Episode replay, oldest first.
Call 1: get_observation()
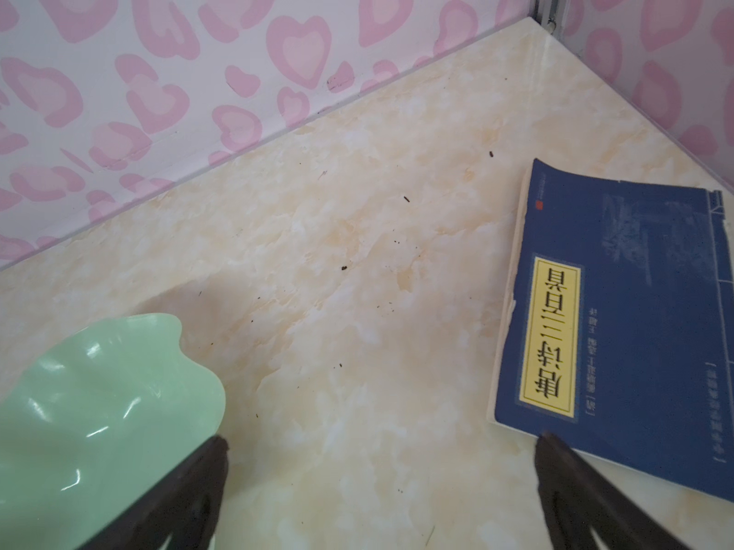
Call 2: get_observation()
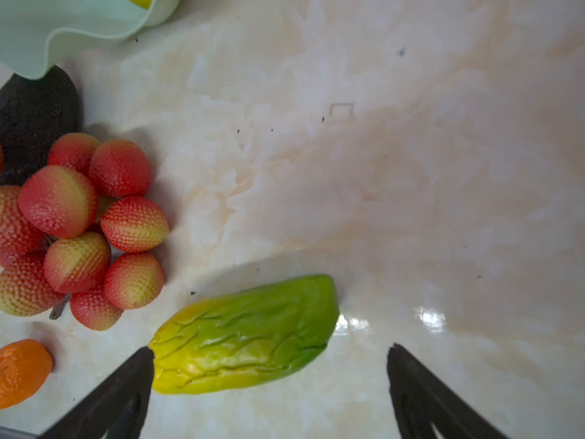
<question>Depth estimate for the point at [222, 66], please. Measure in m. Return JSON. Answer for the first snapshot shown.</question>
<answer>{"estimate_m": 0.357}</answer>
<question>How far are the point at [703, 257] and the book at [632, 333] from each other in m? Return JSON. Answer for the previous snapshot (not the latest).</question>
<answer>{"estimate_m": 0.072}</answer>
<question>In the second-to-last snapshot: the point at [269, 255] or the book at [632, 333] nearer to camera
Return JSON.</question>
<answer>{"estimate": "book at [632, 333]"}</answer>
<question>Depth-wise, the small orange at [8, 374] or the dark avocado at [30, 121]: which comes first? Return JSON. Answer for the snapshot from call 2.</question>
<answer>{"estimate": "dark avocado"}</answer>
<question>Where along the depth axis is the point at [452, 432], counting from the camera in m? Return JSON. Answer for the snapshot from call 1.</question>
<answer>{"estimate_m": 0.202}</answer>
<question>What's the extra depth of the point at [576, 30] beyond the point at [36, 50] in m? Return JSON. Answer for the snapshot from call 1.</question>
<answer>{"estimate_m": 0.051}</answer>
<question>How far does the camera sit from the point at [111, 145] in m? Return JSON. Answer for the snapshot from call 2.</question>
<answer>{"estimate_m": 0.150}</answer>
